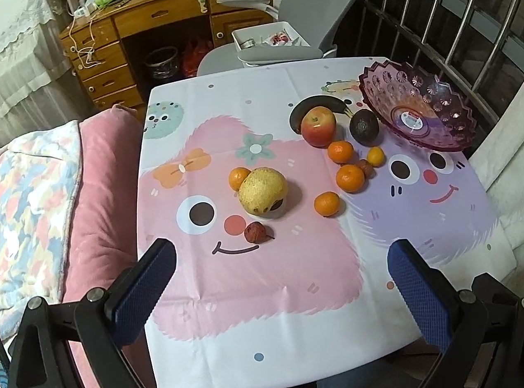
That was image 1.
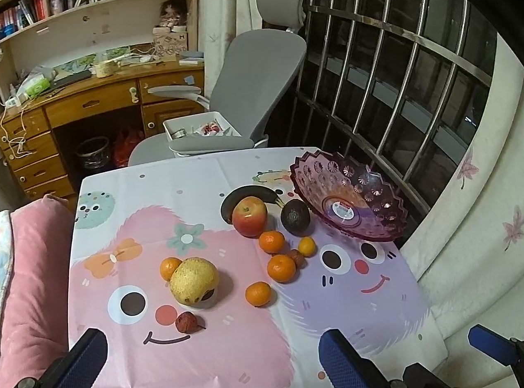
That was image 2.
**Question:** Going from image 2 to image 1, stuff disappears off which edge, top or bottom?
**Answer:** top

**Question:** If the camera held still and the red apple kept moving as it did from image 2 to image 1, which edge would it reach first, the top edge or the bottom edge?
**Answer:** the top edge

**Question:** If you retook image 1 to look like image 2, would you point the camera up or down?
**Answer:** up

